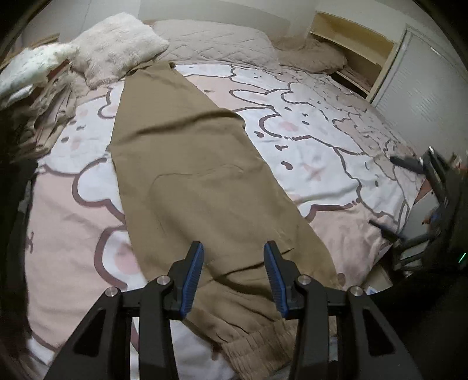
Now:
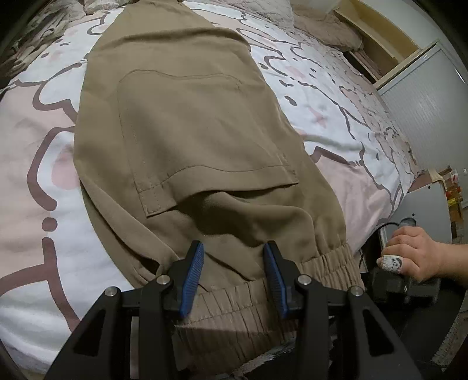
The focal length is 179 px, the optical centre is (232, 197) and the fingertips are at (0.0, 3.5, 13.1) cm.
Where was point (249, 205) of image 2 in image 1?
[258, 274]
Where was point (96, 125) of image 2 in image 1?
[141, 225]
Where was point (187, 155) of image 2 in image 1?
[212, 249]
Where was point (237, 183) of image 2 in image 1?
[249, 261]
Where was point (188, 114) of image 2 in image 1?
[207, 212]
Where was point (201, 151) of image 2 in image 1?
[222, 241]
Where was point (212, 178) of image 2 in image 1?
[231, 263]
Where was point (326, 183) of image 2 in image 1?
[319, 240]
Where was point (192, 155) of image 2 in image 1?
[215, 248]
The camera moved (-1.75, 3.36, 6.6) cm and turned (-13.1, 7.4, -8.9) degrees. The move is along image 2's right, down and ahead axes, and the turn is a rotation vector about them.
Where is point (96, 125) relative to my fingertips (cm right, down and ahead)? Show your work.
Match in image 1: (141, 225)
Lens distortion: too large to triangulate
Depth ~ 11.1 cm
Right of the camera ~ -11.7 cm
Down from the camera ~ -6.2 cm
From the fingertips = (right, down, depth) - fingertips = (-11.7, -6.2, 11.1) - (0.0, 3.5, 13.1) = (-11.7, -9.7, -2.0) cm
Would closing now pinch that exact spot? no
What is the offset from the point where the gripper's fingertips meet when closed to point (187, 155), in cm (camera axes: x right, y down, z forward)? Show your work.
Match in image 1: (212, 249)
Lens distortion: too large to triangulate
Depth ~ 12.0 cm
Right of the camera = (x - centre x) * depth / focal length = (187 - 232) * 12.0 / 179 = -3.0 cm
Down from the camera = (y - centre y) * depth / focal length = (155 - 197) * 12.0 / 179 = -2.8 cm
From the fingertips = (right, down, depth) - fingertips = (-3.0, -2.8, 12.0) - (0.0, 3.5, 13.1) = (-3.0, -6.3, -1.1) cm
Would closing now pinch that exact spot? no
